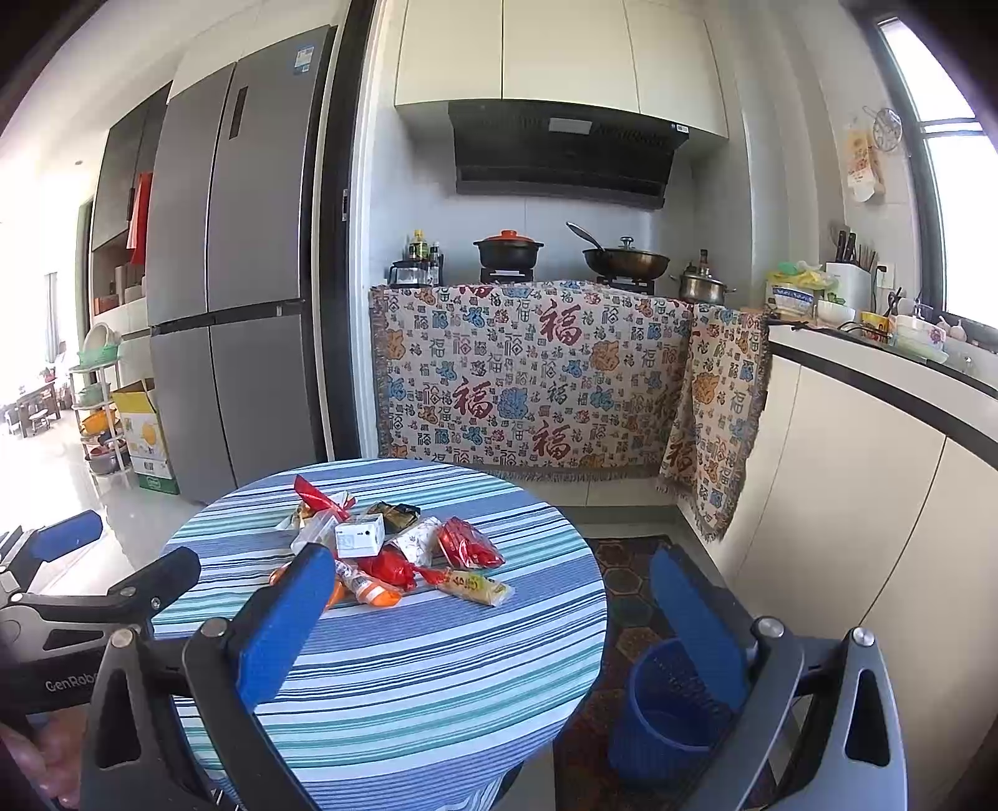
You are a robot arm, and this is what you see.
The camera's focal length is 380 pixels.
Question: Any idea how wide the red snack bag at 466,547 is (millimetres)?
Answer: 78 mm

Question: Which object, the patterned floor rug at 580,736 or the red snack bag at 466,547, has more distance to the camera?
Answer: the patterned floor rug

